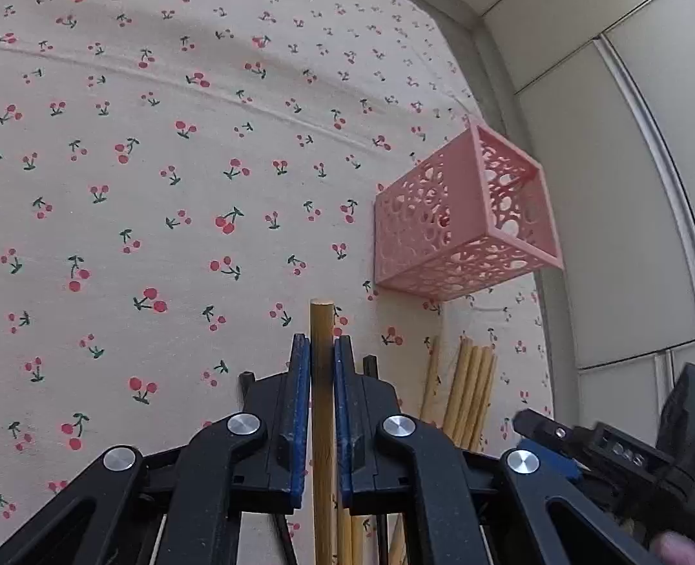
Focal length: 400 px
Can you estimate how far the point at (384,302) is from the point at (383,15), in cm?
33.2

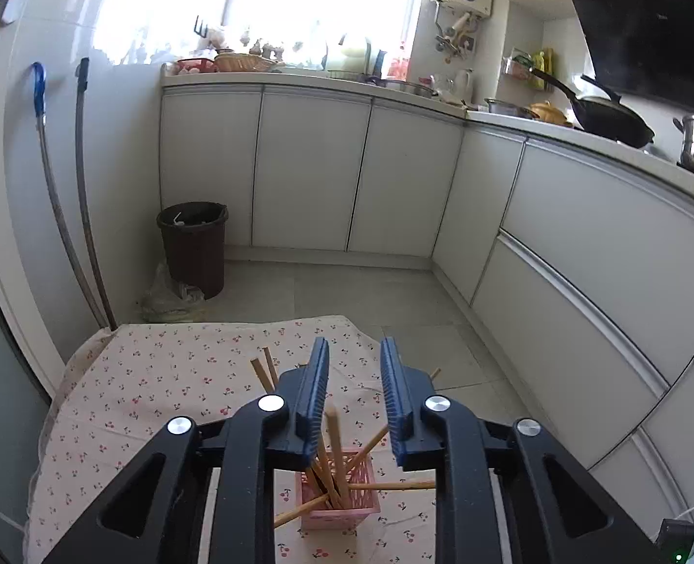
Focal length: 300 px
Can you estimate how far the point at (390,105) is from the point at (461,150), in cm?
35.5

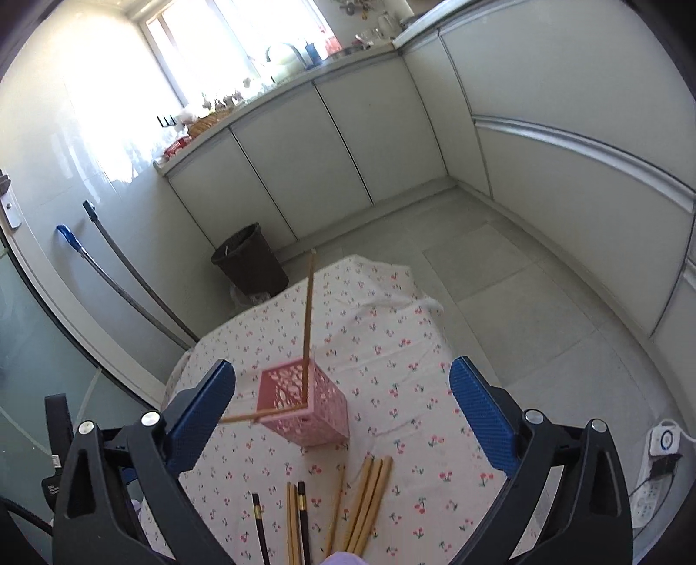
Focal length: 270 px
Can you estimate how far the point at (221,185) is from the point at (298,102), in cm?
51.0

